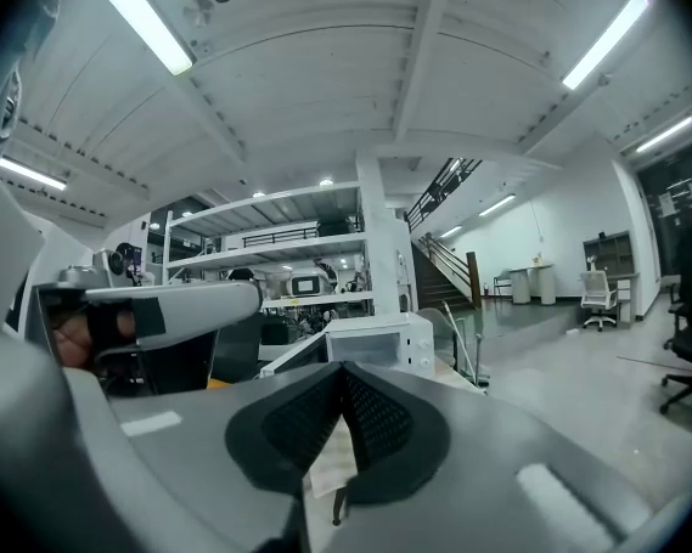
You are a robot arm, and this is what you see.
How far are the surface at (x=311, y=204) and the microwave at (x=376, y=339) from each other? 1.27 m
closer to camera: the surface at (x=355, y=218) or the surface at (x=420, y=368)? The surface at (x=420, y=368)
